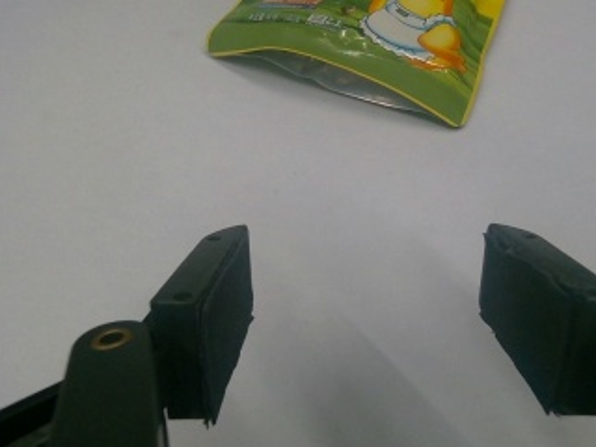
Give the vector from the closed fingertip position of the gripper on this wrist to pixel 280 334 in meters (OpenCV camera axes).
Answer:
(-0.024, 0.030, 0.025)

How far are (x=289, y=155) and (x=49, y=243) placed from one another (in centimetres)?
10.0

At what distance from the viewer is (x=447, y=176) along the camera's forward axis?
0.18 metres

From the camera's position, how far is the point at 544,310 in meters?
0.07

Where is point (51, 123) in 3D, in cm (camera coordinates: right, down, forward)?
(-11.3, -4.6, 19.7)

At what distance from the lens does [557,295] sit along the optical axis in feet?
0.22

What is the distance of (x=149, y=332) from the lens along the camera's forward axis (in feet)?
0.22

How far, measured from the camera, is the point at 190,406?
7.1 centimetres

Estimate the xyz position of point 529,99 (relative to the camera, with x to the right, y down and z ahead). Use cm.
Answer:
(12.4, -6.6, 20.6)

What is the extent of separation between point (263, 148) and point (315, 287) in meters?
0.07

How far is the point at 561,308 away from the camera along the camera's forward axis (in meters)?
0.07

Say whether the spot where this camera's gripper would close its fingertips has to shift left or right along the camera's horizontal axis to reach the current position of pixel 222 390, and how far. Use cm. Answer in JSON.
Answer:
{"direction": "left", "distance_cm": 3.3}

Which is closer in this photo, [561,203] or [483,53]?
[561,203]

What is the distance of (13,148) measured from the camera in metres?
0.19

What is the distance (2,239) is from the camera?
0.16 meters

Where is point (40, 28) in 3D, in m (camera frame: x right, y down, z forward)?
(-0.146, -0.111, 0.243)

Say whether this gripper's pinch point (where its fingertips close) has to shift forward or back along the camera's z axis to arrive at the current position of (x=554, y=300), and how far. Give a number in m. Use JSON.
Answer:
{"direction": "back", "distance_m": 0.043}

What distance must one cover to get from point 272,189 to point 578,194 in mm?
134

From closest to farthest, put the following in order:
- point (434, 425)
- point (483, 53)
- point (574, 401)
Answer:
1. point (574, 401)
2. point (434, 425)
3. point (483, 53)

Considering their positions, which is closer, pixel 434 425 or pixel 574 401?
pixel 574 401

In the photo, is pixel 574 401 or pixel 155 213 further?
pixel 155 213

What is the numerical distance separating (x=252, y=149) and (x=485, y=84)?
133 millimetres

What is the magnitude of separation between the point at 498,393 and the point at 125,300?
12.7 centimetres

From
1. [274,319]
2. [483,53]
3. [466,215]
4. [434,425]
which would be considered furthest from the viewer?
[483,53]

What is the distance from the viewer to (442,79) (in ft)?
0.64

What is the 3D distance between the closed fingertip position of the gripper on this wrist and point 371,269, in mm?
41

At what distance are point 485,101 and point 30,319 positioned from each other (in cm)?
22.0
